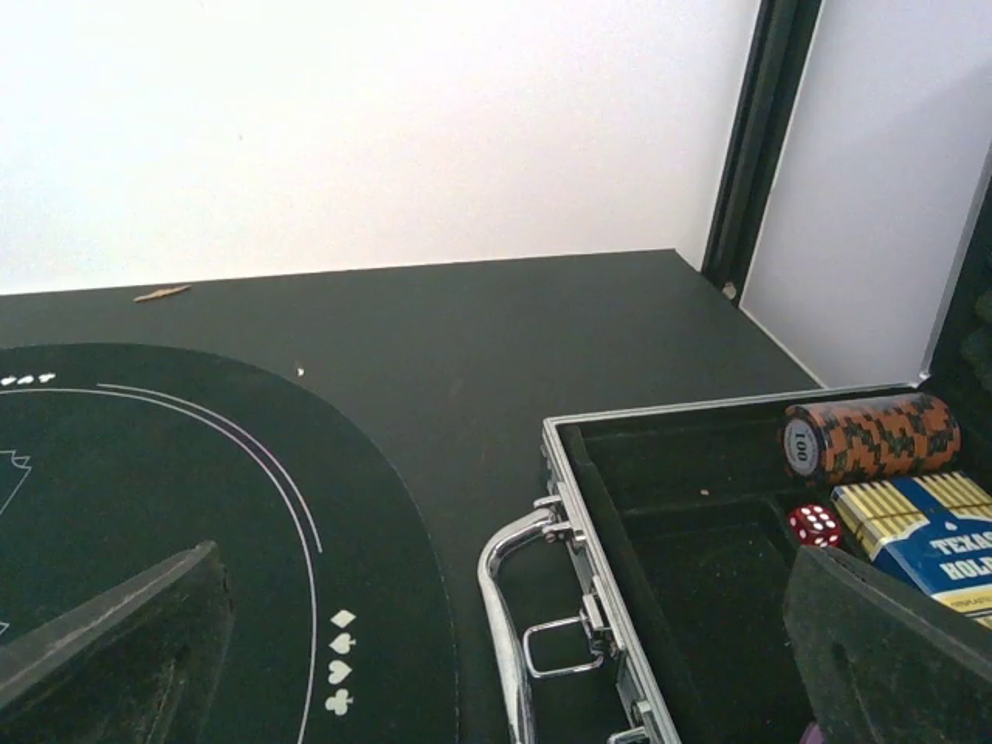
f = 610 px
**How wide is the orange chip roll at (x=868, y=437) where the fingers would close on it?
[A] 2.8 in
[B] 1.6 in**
B

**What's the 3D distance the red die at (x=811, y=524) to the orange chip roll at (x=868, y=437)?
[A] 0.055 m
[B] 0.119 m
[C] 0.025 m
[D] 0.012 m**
A

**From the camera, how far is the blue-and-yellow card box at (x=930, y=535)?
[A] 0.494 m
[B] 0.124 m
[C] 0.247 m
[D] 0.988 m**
C

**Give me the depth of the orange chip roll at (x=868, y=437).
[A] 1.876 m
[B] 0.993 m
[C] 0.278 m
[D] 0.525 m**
C

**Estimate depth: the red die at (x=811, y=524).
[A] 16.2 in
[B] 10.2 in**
B

